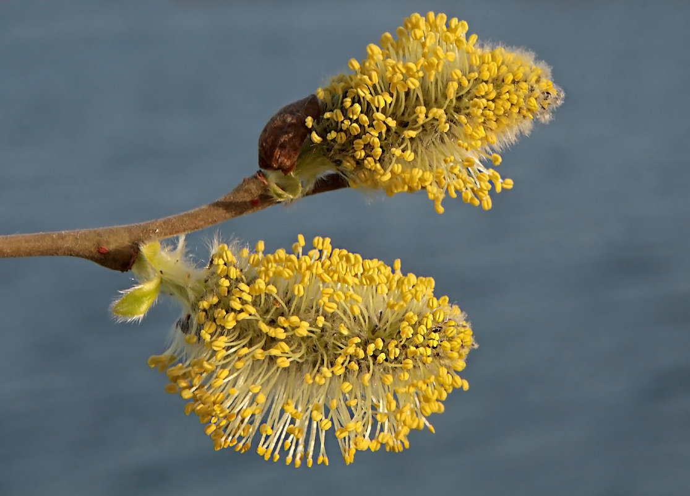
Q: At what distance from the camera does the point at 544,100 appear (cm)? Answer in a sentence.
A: The distance from the camera to the point at 544,100 is 14 cm.
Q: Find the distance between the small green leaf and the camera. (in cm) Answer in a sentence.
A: From the lens, the small green leaf is about 15 cm away.
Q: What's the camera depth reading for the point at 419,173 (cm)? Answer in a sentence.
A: The estimated depth of the point at 419,173 from the camera is 14 cm.
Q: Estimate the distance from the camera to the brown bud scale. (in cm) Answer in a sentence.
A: The image puts the brown bud scale at a depth of 14 cm.
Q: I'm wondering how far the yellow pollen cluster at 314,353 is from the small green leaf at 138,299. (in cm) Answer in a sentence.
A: A string stretched from the small green leaf at 138,299 to the yellow pollen cluster at 314,353 would measure 2 cm.
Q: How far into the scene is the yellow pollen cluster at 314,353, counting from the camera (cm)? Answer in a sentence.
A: The camera is separated from the yellow pollen cluster at 314,353 by 14 cm.
